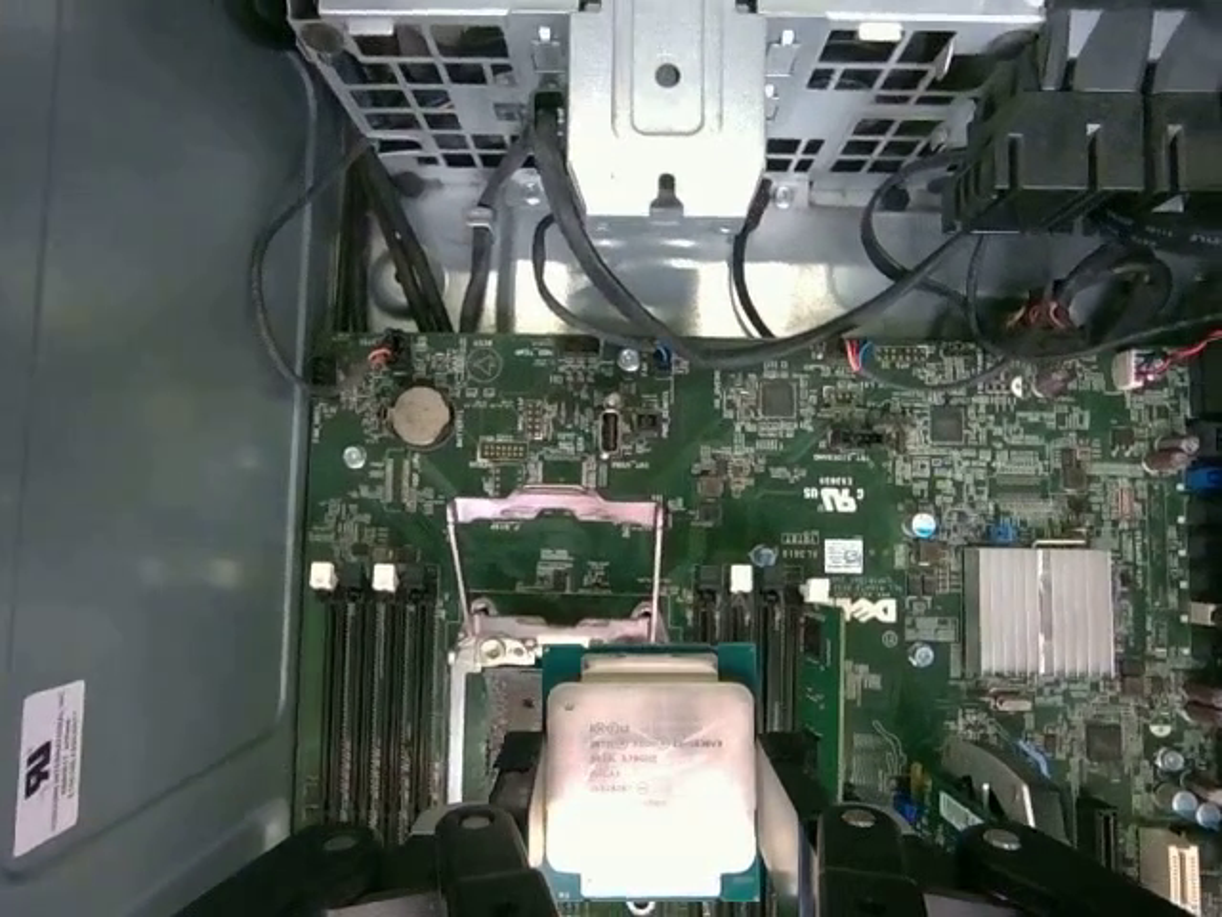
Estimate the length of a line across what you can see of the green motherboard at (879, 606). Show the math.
Physical span ≈ 28.1 cm
Edge pixels: (343, 585), (1186, 619)
Span in pixels = √((1186 - 343)² + (619 - 585)²) = 844 px
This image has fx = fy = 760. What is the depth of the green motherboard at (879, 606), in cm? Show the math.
Depth = focal length · physical span / span in pixels = 760 · 28.1 / 844 = 25.3 cm
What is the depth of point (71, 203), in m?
0.144
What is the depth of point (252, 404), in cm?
22.8
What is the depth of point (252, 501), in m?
0.230
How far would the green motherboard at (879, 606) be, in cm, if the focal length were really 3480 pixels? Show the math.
Depth = focal length · physical span / span in pixels = 3480 · 28.1 / 844 = 115.9 cm
